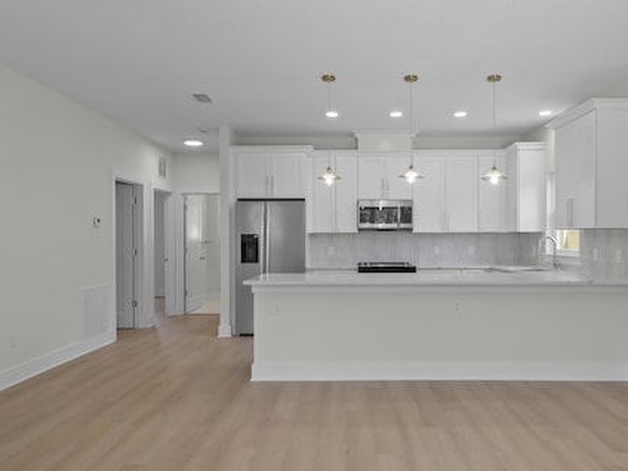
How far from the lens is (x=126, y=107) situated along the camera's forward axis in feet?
18.6

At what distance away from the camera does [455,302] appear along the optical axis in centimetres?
438

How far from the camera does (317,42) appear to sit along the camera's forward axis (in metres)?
3.75

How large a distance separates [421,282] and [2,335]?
11.6ft

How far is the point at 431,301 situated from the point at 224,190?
10.9ft

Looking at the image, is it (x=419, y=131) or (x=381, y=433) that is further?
(x=419, y=131)

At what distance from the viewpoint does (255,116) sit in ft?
19.8

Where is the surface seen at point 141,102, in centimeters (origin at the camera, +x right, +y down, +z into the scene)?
(-180, -139, 546)

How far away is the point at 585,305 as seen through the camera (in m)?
4.26

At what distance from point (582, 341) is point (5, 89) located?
541 cm

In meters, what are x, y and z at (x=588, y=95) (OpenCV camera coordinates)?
(2.80, -1.42, 4.95)

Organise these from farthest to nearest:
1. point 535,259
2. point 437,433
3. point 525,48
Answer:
point 535,259 > point 525,48 > point 437,433

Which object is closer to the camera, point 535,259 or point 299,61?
point 299,61

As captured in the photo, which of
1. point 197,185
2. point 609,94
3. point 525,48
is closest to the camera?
point 525,48

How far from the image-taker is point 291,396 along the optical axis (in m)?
3.98

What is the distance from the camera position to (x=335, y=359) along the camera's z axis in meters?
4.45

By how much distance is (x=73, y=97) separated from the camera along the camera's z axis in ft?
17.6

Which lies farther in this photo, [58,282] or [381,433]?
[58,282]

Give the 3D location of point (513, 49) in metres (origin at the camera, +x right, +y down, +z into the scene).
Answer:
(1.55, -1.44, 3.82)

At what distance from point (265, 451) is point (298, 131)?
467 cm

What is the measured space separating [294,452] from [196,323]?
5.03m

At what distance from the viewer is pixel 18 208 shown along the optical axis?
459 centimetres

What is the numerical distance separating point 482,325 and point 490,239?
2850 mm
